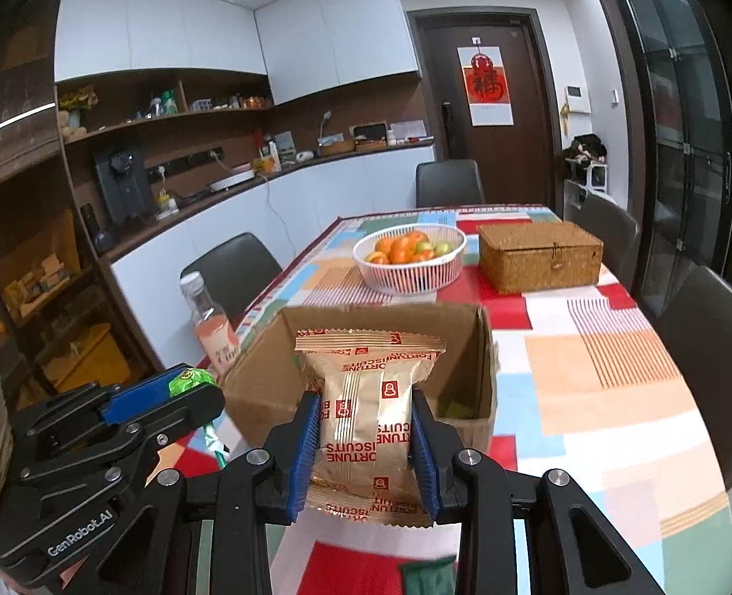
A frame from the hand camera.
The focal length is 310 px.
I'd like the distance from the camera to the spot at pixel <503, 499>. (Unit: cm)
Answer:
5.7 cm
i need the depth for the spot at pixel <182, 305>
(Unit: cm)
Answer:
104.4 cm
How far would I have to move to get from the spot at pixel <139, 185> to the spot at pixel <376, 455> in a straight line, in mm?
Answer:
1612 mm
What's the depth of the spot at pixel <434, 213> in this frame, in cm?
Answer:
112.1 cm
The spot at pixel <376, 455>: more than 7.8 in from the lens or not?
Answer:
Nope
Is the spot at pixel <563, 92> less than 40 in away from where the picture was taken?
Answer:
Nope
